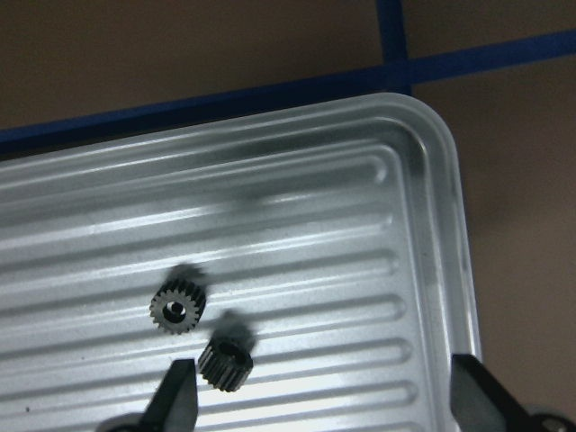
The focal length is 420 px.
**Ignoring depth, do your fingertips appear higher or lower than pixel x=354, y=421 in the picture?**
higher

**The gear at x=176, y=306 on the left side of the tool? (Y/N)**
Y

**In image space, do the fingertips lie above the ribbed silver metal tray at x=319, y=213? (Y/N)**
N

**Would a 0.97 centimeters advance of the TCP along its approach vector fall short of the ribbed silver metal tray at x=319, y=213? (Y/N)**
Y

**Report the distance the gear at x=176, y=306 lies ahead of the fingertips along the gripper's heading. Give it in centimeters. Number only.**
2.1

